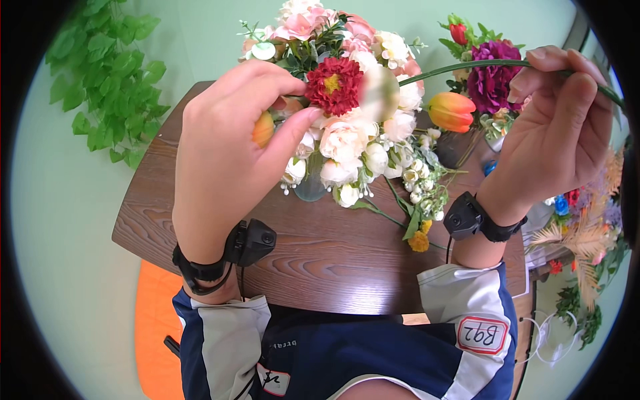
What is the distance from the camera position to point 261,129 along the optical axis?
0.129 meters

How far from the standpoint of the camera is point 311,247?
1.175ft

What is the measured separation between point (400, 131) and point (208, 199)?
16.0 centimetres

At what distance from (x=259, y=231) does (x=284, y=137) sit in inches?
3.74

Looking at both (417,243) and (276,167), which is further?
(417,243)

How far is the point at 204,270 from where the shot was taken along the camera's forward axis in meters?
0.143

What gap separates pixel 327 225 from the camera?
0.379m

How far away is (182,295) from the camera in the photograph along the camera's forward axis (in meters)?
0.206

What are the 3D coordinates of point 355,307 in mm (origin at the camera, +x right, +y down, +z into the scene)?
(52, 195, 321)

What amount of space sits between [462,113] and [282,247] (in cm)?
33.5

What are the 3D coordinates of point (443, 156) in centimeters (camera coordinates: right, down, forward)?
(31.3, -10.8, 47.6)

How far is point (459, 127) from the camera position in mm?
160

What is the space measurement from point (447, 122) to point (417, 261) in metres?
0.298

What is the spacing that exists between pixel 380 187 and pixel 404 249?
5.55 inches

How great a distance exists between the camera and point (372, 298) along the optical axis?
1.084 ft

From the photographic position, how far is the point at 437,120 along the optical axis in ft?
0.537

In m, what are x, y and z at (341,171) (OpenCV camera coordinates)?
(0.012, -0.020, 0.157)

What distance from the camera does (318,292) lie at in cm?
32.7

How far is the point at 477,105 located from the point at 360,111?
24.2cm
